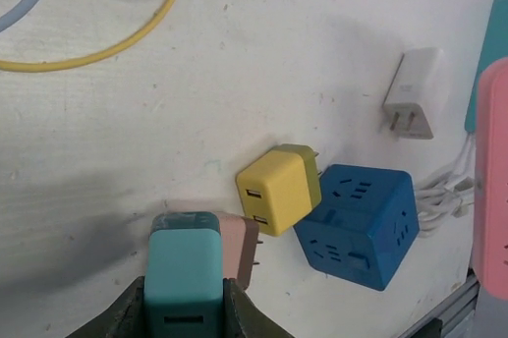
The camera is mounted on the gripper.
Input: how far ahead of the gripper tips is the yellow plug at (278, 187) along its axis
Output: Around 7.4 cm forward.
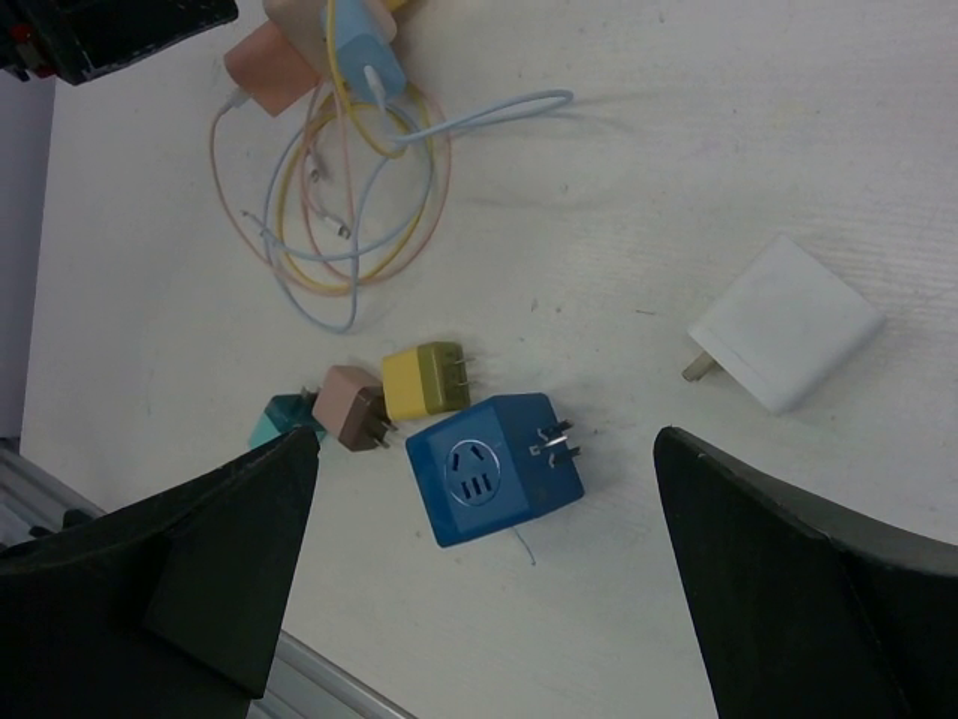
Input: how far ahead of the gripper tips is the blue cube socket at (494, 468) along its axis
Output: Around 5.7 cm forward.
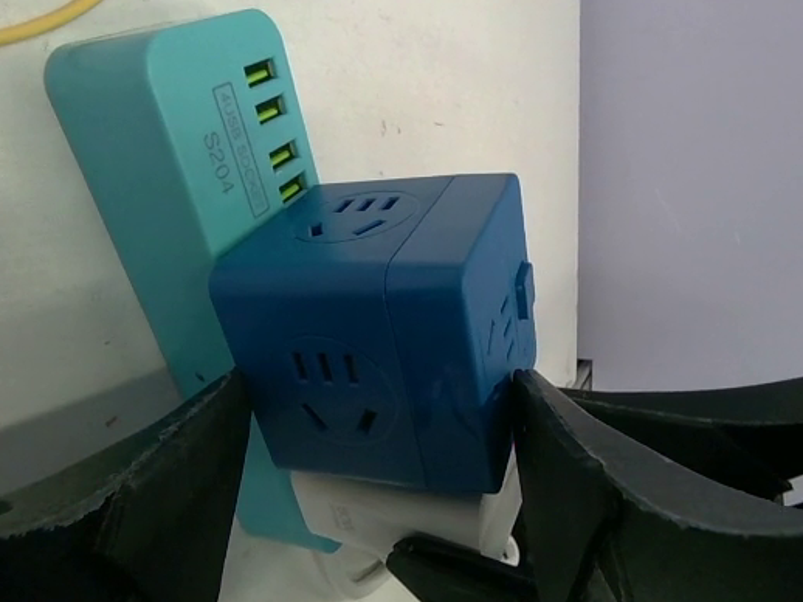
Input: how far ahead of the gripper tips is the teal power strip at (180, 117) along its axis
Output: Around 2.9 cm forward.
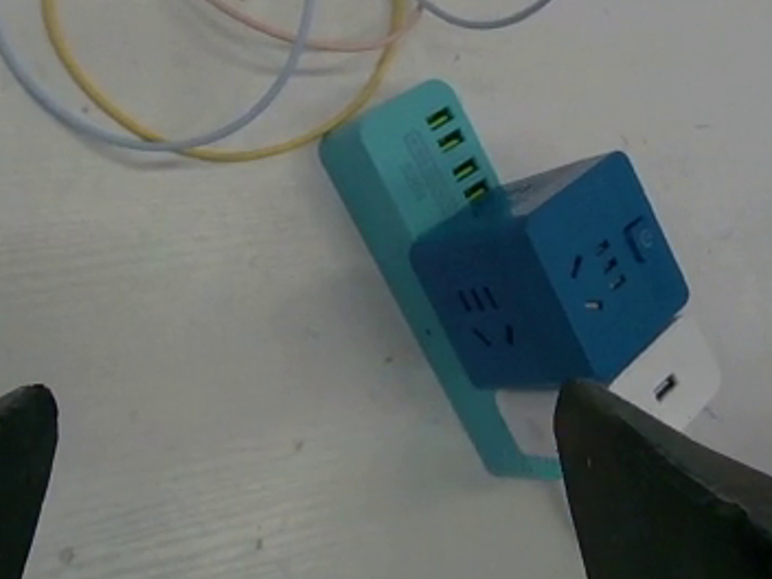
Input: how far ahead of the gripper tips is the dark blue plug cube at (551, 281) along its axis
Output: Around 8.2 cm forward.
